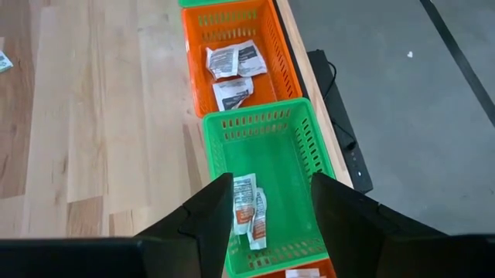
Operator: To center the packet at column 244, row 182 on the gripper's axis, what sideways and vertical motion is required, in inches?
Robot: Left: 0.8 in / down: 3.5 in
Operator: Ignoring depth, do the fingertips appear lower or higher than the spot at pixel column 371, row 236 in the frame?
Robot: Higher
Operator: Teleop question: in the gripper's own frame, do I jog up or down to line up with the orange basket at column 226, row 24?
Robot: Up
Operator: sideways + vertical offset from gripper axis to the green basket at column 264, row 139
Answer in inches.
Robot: Right: 0.1 in / down: 2.0 in
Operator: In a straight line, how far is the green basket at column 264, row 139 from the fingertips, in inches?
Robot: 7.7 in
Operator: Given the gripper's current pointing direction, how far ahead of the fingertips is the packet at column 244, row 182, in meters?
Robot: 0.149 m
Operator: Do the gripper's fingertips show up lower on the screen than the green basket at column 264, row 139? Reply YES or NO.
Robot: YES
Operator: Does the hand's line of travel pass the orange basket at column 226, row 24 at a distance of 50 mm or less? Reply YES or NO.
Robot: NO
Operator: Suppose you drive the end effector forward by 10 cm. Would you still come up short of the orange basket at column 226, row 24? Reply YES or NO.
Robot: YES
